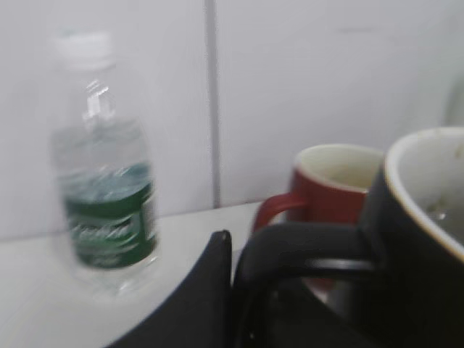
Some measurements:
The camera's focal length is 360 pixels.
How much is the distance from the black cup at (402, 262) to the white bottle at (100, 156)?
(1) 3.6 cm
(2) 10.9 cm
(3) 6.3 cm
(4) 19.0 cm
4

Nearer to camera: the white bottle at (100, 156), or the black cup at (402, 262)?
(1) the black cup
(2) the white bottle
1

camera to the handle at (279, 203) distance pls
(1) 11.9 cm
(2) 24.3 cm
2

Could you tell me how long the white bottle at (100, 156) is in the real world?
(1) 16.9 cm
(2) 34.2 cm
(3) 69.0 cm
1

